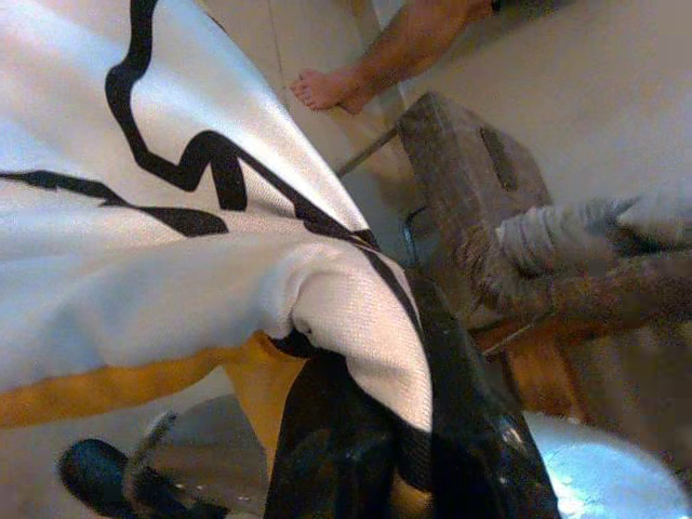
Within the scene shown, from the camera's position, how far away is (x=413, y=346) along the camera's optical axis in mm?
61

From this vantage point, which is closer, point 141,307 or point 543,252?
point 141,307

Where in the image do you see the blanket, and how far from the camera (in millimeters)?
(346, 314), 60 millimeters

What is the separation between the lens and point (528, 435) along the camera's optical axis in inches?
2.37

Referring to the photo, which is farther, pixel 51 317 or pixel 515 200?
pixel 515 200

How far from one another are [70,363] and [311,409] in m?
0.05

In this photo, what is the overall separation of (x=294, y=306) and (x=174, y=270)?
0.87 inches

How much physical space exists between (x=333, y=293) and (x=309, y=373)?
0.01 metres

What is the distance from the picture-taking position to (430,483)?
5.9cm

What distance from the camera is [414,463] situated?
0.06 m

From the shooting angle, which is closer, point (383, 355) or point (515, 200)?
point (383, 355)

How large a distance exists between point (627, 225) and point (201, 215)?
2.882 feet

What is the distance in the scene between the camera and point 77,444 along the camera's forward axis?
57.4 centimetres

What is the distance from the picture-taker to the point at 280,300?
0.213ft

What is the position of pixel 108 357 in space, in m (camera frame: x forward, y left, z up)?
(0.075, 0.041, -0.016)

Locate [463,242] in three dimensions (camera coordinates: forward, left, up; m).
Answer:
(0.851, -0.219, 0.038)

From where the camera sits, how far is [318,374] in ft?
0.21

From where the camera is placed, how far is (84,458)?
1.835 ft
